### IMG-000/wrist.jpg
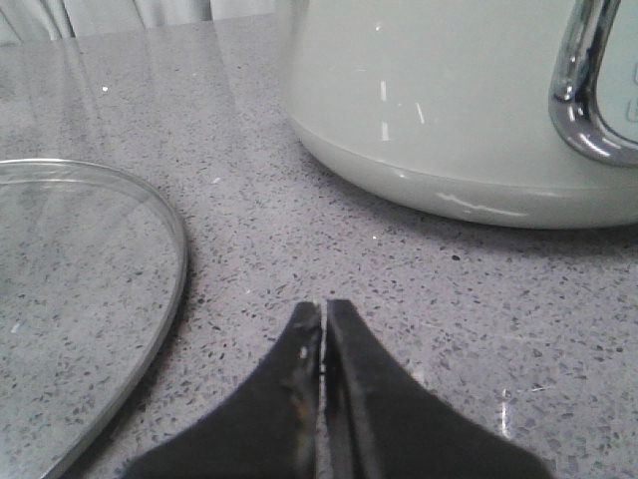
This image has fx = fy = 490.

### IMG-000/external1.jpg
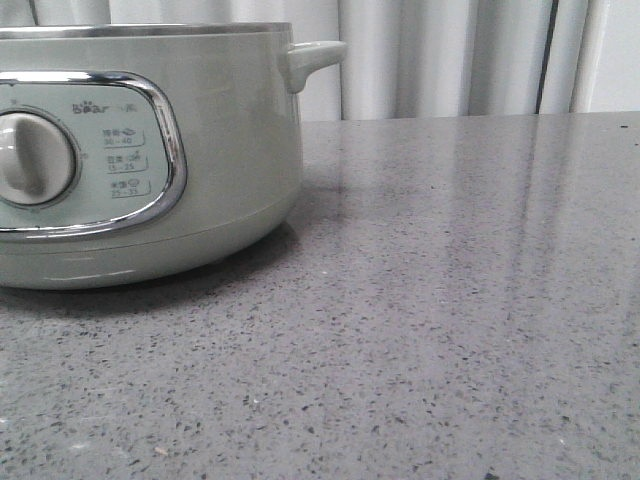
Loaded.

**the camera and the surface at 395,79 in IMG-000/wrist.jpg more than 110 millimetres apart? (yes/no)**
yes

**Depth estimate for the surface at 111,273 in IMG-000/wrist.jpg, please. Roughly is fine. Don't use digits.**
two hundred twenty millimetres

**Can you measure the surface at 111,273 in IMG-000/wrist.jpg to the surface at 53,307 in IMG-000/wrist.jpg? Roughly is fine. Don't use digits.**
twenty-six millimetres

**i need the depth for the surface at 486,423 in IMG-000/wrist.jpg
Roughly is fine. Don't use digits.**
one hundred fifty millimetres

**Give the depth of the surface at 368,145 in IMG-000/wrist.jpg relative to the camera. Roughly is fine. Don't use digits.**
two hundred ten millimetres

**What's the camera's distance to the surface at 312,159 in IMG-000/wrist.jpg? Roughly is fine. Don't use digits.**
two hundred ninety-six millimetres

